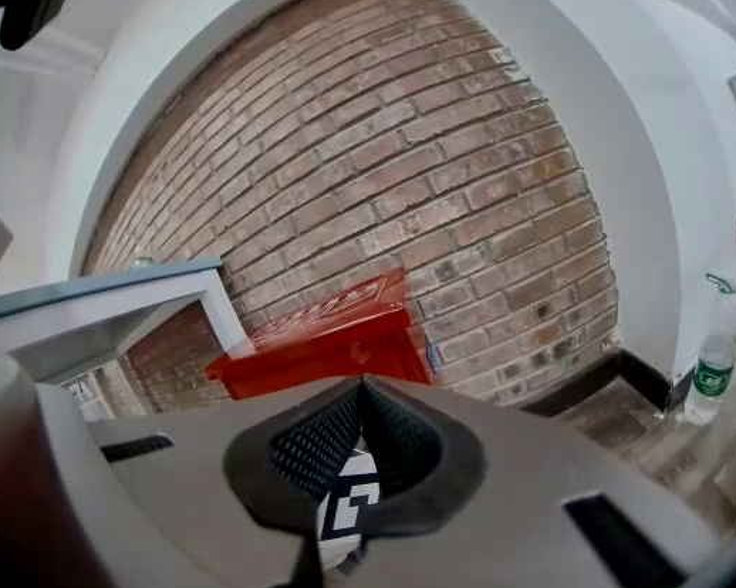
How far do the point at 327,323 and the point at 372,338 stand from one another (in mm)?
70

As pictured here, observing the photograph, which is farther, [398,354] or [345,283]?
[345,283]

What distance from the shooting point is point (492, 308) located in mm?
443

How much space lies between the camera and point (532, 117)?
0.319 metres

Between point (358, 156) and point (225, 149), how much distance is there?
1.342ft

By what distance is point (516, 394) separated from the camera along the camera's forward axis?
482 mm

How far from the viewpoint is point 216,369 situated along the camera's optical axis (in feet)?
1.020

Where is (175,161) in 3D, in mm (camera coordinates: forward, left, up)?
(496, 671, 441)

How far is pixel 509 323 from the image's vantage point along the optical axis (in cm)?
44.3

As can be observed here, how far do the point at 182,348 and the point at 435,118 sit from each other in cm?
109.1

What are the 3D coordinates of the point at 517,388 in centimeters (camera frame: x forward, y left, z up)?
(47.7, -38.2, -25.1)

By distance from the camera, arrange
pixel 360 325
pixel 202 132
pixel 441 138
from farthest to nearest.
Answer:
pixel 202 132 → pixel 441 138 → pixel 360 325

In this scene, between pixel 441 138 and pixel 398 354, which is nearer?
pixel 398 354

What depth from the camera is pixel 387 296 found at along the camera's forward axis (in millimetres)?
273

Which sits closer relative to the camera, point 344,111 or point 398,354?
point 398,354

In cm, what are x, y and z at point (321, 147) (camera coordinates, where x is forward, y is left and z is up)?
(41.9, 10.6, 33.8)

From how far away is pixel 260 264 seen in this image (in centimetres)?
51.6

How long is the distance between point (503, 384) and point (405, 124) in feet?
2.159

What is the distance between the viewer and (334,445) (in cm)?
8.7

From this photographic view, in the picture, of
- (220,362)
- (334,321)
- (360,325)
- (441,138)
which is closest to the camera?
(360,325)

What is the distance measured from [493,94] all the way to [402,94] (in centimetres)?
21.3

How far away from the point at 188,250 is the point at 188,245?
1.9 centimetres

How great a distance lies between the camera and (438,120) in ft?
1.192
